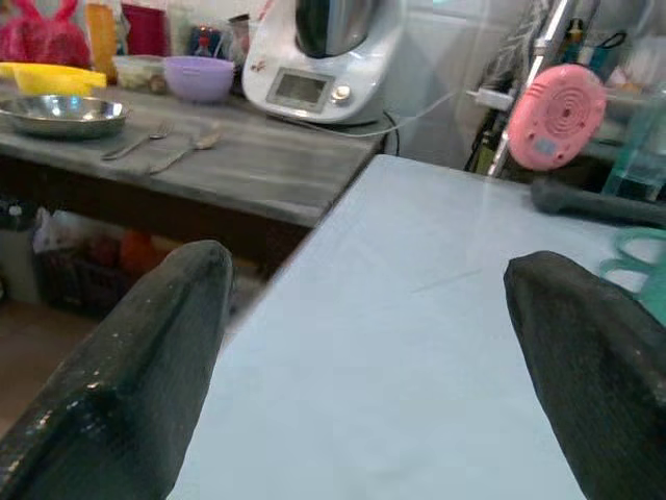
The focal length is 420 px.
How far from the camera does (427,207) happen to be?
1.710 ft

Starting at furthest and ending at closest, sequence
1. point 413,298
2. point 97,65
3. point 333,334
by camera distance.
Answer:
point 97,65 > point 413,298 > point 333,334

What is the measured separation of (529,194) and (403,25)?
16.89 inches

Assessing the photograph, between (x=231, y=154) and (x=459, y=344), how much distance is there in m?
0.422

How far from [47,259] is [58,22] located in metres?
0.653

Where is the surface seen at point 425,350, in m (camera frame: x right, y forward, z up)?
(0.058, 0.269, -0.069)

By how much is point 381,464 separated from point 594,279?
0.148m

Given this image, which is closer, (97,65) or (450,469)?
(450,469)

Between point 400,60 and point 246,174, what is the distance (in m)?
0.663

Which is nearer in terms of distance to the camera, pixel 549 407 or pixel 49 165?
pixel 549 407

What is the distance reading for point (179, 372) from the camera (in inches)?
2.74

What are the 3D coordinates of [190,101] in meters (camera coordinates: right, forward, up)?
(-0.291, 0.858, 0.287)

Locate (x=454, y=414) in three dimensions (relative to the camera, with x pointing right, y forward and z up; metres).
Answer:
(0.064, 0.224, -0.092)

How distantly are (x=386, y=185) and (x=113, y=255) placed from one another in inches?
37.40

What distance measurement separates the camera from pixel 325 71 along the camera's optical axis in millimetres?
821

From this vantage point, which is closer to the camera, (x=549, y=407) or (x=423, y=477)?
(x=549, y=407)

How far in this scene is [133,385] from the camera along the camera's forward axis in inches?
2.24

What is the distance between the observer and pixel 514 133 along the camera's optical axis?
615 mm

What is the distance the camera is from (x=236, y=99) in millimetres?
962

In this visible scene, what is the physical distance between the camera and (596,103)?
23.61 inches

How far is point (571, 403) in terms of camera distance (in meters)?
0.075

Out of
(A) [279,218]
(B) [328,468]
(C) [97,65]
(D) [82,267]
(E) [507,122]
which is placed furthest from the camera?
(D) [82,267]

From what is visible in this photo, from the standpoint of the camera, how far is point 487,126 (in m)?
0.858
